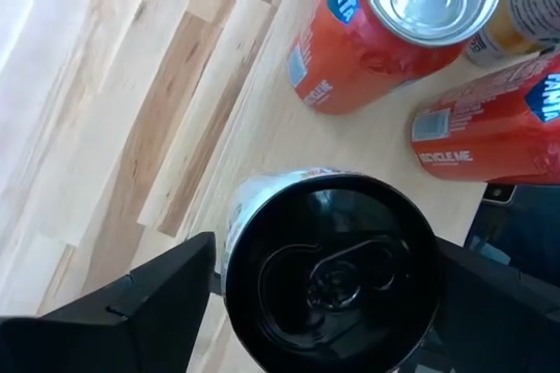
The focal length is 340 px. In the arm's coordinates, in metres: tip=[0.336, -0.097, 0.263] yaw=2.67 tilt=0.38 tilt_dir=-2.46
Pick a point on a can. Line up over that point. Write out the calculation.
Can: at (515, 128)
Going straight down, the gripper lands at: (315, 247)
Error right in the picture ≈ 0.103 m
Error up in the picture ≈ 0.046 m
Picture right, in the arm's axes = (cos(yaw), sin(yaw)) = (cos(2.67), sin(2.67)) = (-0.891, 0.454)
Picture up, in the arm's axes = (-sin(yaw), cos(yaw)) = (-0.454, -0.891)
Move = error right * picture right + error up * picture up = 0.103 * (-0.891, 0.454) + 0.046 * (-0.454, -0.891) = (-0.113, 0.006) m
New position = tip + move = (0.336, -0.097) + (-0.113, 0.006) = (0.223, -0.091) m
Distance to move = sqrt((-0.113)^2 + 0.006^2) = 0.113 m
Lined up before moving (within 0.02 m)? 0.113 >= 0.02, so no
